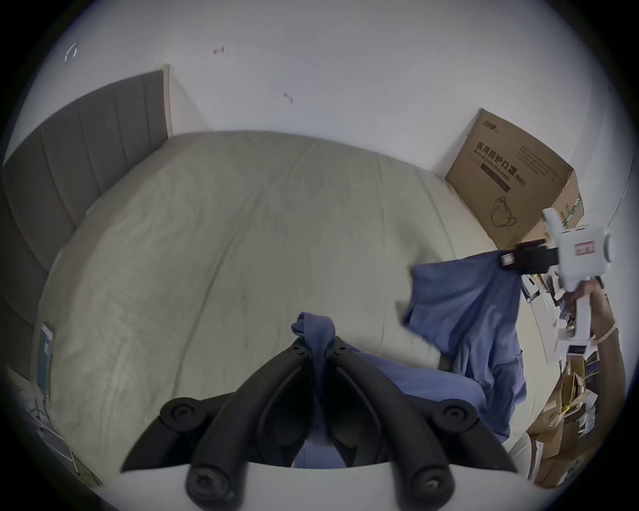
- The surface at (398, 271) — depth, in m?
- 0.338m
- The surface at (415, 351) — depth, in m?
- 0.245m
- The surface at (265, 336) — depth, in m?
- 0.223m
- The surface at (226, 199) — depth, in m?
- 0.366m
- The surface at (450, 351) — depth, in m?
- 0.241m
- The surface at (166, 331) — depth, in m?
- 0.186m
